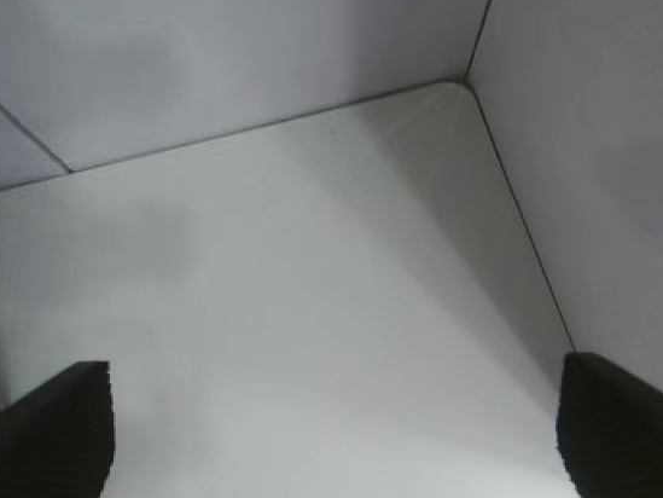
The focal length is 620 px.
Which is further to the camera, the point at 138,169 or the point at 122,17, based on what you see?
the point at 138,169

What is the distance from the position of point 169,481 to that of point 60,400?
16.46 inches

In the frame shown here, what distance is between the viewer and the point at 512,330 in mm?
528

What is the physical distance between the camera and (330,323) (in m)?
0.531

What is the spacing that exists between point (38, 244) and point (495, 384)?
42.0cm

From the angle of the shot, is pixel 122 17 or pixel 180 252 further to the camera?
pixel 180 252

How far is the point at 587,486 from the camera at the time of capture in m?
0.112

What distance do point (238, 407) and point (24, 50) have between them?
0.995 ft

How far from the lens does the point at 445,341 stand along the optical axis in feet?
1.722

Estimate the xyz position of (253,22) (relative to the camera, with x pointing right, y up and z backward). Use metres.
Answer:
(-0.055, 0.160, -0.436)

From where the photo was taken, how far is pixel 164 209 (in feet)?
1.895

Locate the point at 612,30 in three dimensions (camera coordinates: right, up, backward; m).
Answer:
(0.155, 0.120, -0.345)

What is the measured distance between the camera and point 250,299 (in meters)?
0.540

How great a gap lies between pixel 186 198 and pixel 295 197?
0.336ft

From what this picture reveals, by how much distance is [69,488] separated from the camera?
0.339 feet

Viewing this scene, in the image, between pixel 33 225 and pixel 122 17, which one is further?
pixel 33 225

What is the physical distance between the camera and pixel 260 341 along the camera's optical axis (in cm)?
52.5

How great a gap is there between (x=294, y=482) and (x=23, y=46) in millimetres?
363

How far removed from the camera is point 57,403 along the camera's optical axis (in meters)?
0.100

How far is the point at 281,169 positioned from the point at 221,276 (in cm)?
12.1

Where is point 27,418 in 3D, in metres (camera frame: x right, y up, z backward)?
(-0.046, -0.026, -0.094)
